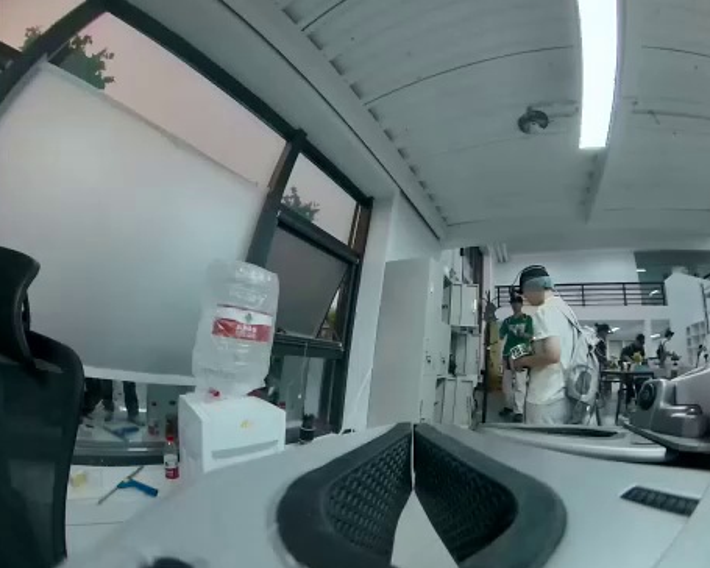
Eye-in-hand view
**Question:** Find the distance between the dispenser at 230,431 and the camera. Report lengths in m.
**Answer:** 0.61

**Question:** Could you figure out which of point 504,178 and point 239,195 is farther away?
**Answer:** point 504,178

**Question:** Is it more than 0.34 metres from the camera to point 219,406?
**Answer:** Yep

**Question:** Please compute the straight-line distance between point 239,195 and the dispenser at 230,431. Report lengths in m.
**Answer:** 1.29

